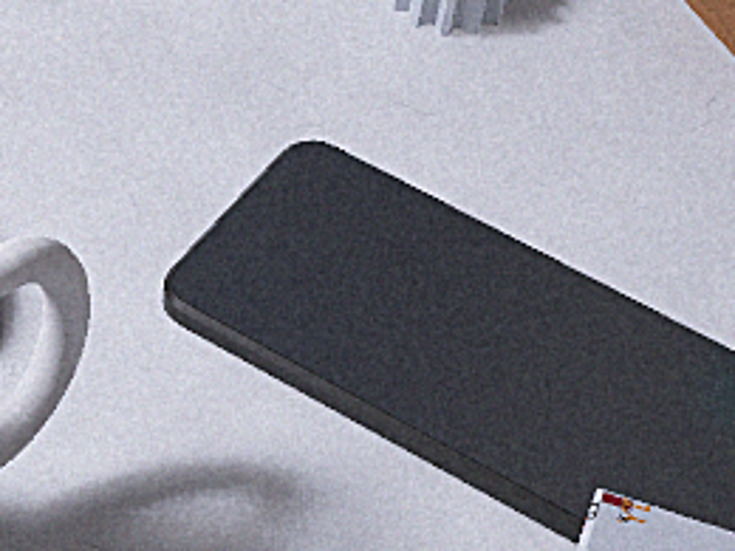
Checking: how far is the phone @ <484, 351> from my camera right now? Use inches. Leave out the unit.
24.0
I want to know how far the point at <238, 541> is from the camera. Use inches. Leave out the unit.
22.5
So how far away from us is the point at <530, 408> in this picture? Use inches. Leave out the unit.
23.6
